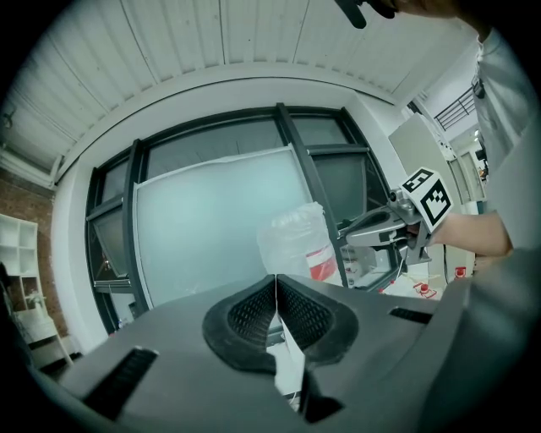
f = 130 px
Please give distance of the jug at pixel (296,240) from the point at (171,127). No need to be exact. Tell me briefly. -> About 1733 millimetres apart.
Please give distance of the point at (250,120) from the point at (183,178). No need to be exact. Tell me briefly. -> About 982 millimetres apart.
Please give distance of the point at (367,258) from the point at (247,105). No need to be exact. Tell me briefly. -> About 2529 millimetres apart.
